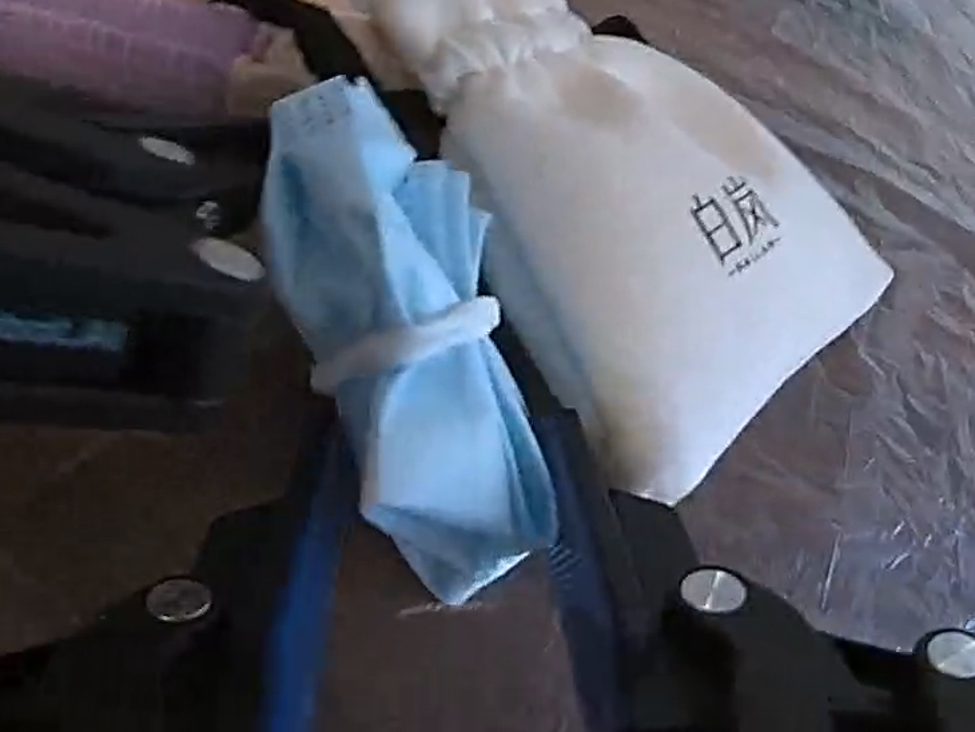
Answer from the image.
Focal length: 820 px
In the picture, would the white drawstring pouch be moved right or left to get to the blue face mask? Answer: Left.
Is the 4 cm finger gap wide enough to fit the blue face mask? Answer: Yes.
